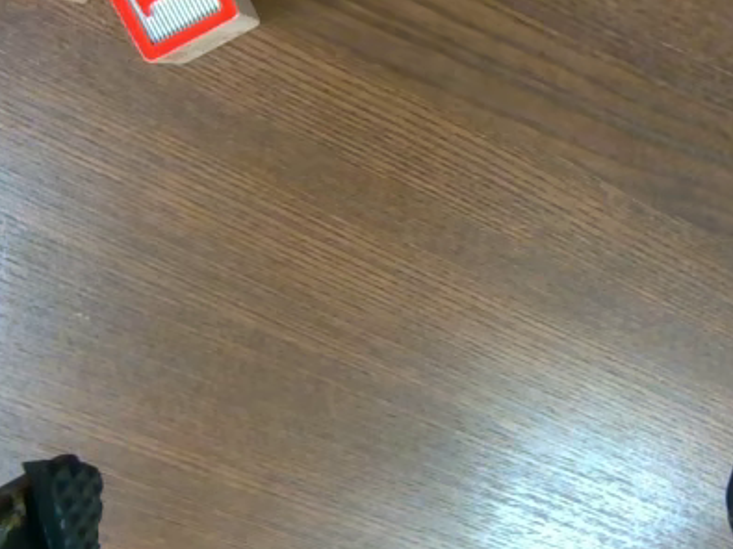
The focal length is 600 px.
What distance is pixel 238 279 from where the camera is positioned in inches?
8.57

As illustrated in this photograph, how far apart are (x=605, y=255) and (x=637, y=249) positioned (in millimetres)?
11

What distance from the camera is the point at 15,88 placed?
0.20 metres

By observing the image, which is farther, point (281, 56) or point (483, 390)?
point (483, 390)

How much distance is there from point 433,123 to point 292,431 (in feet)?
0.42

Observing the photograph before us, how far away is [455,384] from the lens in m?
0.23

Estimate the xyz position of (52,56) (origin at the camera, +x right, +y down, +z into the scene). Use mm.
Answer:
(-100, -69, 196)

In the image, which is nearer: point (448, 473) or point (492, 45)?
point (492, 45)

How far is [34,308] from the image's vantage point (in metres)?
0.22

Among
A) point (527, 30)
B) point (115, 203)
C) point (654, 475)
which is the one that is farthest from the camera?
point (654, 475)

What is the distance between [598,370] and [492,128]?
10.0 cm

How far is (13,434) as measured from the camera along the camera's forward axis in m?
0.24

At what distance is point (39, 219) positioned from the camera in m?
0.21

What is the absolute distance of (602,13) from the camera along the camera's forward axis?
186mm

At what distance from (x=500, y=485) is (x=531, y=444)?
0.074 ft

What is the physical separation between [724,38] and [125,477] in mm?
271

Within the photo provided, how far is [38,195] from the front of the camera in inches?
8.29

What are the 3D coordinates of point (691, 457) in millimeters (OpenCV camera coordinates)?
(131, 74, 235)

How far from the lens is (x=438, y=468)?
0.24m

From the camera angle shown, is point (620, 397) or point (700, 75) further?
point (620, 397)

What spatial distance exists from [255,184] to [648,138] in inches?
5.25

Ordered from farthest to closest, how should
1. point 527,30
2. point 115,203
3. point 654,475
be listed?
point 654,475, point 115,203, point 527,30

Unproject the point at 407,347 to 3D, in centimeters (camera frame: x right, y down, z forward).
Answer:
(1.5, 2.7, 22.4)
